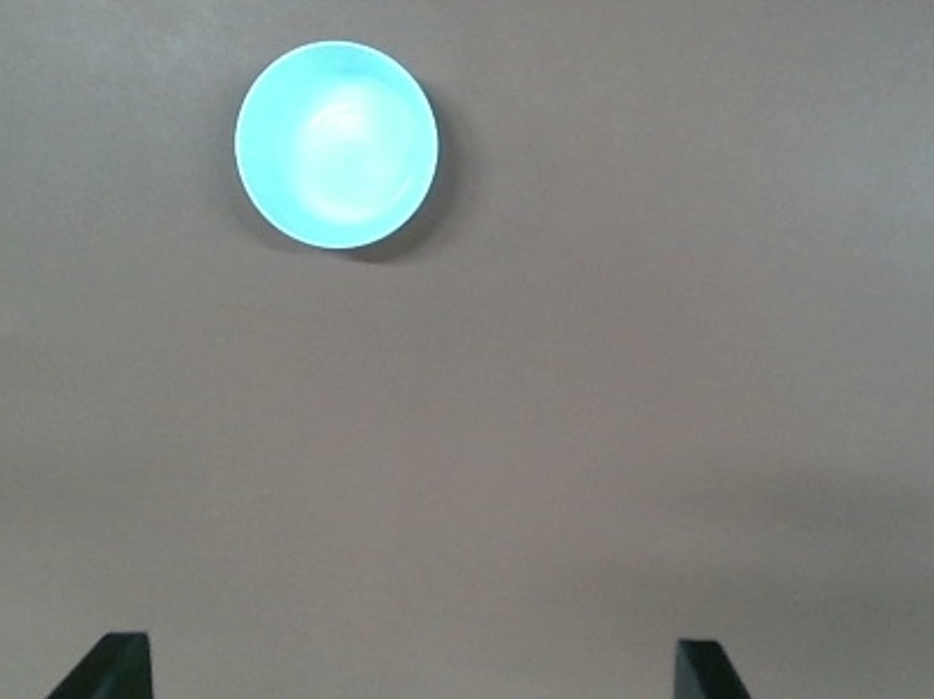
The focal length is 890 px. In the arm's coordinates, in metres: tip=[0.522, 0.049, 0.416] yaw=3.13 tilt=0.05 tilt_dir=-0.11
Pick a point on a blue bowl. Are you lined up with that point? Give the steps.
Blue bowl: at (339, 134)
Going straight down, the gripper lands at: (485, 356)
Offset right in the picture ≈ -0.091 m
Offset up in the picture ≈ 0.141 m
Picture right, in the arm's axes = (cos(yaw), sin(yaw)) = (cos(3.13), sin(3.13)) = (-1.000, 0.012)
Picture up, in the arm's axes = (-sin(yaw), cos(yaw)) = (-0.012, -1.000)
Move = offset right × picture right + offset up × picture up = -0.091 × (-1.000, 0.012) + 0.141 × (-0.012, -1.000) = (0.089, -0.142) m
New position = tip + move = (0.522, 0.049) + (0.089, -0.142) = (0.611, -0.093) m
Distance to move = √(0.089² + (-0.142)²) = 0.168 m
Lined up (within 0.02 m)? 0.168 ≥ 0.02, so no
